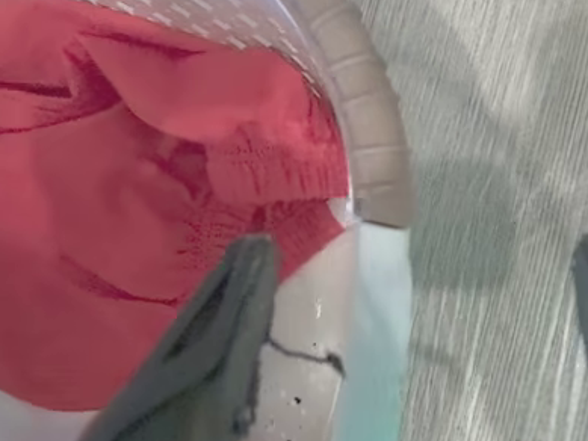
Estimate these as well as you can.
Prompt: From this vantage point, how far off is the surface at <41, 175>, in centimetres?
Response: About 21 centimetres

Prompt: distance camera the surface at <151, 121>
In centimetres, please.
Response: About 21 centimetres

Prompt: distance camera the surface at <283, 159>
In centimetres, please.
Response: About 20 centimetres

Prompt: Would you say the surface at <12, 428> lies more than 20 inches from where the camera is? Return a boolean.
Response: False

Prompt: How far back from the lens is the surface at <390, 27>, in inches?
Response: About 11 inches

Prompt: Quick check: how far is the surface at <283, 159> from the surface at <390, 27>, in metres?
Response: About 0.09 metres

